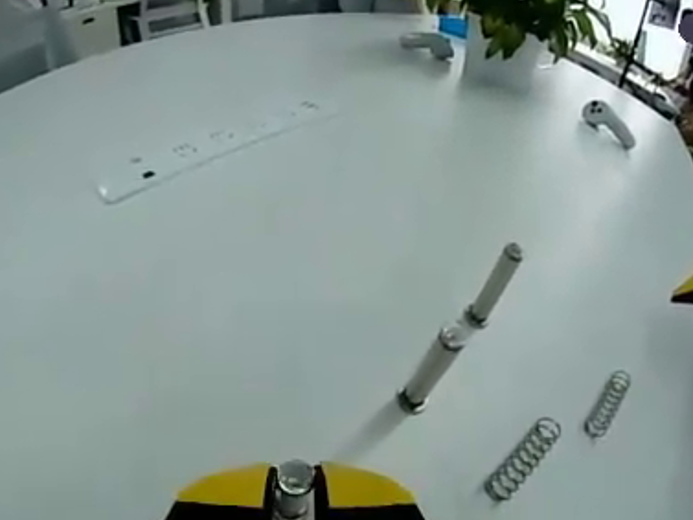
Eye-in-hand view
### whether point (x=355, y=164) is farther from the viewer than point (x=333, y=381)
Yes

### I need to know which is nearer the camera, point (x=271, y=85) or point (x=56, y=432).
point (x=56, y=432)

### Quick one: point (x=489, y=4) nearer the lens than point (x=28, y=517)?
No

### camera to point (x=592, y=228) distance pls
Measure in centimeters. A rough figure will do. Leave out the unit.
34

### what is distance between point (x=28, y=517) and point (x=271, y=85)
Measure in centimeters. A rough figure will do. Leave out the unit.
53

